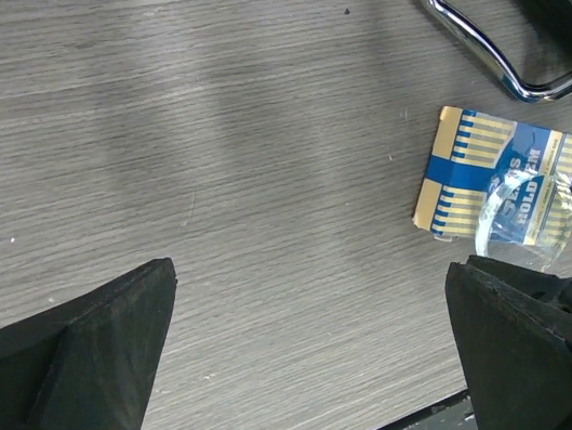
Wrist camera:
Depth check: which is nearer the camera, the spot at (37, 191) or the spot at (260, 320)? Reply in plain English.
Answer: The nearer to the camera, of the spot at (37, 191) and the spot at (260, 320), is the spot at (37, 191).
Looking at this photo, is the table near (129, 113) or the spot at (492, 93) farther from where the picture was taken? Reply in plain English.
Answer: Of the table near (129, 113) and the spot at (492, 93), the one farther from the camera is the spot at (492, 93).
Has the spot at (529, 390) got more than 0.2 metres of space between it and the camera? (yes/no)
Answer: No
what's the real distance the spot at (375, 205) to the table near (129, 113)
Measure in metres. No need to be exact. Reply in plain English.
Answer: The table near (129, 113) lies at a distance from the spot at (375, 205) of about 0.13 metres.
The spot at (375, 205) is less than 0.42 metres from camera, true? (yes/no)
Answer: Yes
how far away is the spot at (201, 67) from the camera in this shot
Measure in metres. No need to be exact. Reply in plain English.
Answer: The depth of the spot at (201, 67) is 0.20 metres.
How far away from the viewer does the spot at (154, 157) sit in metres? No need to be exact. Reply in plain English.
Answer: From where the picture was taken, the spot at (154, 157) is about 0.20 metres away.
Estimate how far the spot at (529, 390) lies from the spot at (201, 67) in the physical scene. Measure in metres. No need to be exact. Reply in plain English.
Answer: The straight-line distance between the spot at (201, 67) and the spot at (529, 390) is 0.17 metres.
